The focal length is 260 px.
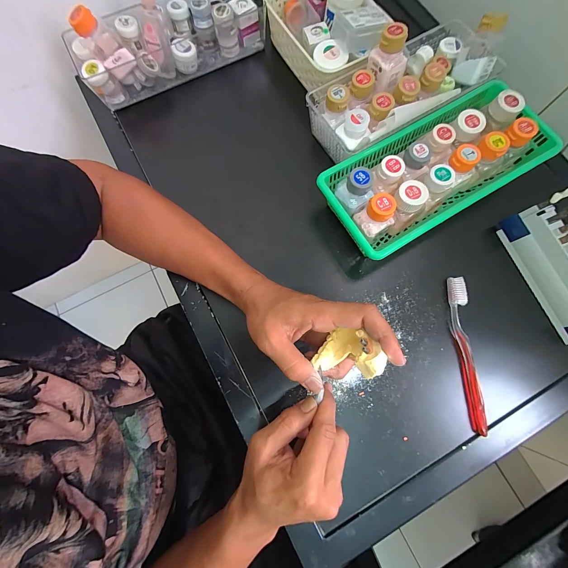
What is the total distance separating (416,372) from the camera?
1.087ft

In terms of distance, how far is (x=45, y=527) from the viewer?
0.190 m

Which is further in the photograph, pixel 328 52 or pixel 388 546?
pixel 388 546

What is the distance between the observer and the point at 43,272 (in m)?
0.290

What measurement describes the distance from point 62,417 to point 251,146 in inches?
18.09

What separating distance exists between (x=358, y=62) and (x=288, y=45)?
4.65 inches

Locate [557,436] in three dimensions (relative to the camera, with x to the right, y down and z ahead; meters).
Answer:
(0.593, 0.331, 0.564)

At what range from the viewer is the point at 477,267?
1.205 feet

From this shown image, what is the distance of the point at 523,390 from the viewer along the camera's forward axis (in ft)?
1.068

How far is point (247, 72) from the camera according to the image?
0.469 m

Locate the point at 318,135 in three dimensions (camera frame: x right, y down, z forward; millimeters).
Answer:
(52, -227, 398)

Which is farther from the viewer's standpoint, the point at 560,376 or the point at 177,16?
the point at 177,16

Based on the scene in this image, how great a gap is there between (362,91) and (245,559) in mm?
562

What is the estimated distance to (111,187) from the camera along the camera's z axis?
0.991 ft

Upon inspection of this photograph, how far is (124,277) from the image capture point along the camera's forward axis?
1125 mm

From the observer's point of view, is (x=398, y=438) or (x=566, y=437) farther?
(x=566, y=437)

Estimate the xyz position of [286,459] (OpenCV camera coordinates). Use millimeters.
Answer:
(2, 165, 245)

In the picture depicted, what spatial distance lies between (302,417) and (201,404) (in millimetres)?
261

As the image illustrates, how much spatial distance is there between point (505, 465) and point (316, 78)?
0.928 metres

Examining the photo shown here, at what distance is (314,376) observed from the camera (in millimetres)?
247

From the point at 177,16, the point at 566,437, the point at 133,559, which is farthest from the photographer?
the point at 566,437

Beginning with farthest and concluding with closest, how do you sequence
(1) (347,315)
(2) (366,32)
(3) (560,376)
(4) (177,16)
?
(4) (177,16)
(2) (366,32)
(3) (560,376)
(1) (347,315)

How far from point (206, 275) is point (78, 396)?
17.4 centimetres
